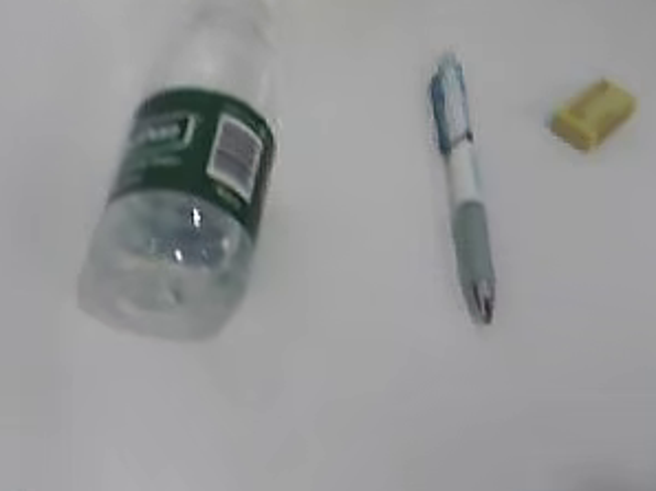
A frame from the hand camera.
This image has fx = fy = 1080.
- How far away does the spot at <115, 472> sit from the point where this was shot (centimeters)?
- 36.7 cm
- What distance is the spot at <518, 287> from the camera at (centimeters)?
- 42.6 cm
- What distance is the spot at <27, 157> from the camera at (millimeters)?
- 457 mm
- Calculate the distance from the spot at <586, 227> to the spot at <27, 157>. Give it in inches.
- 9.2 in
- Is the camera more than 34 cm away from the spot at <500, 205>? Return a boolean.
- true
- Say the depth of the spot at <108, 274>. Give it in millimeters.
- 398 mm
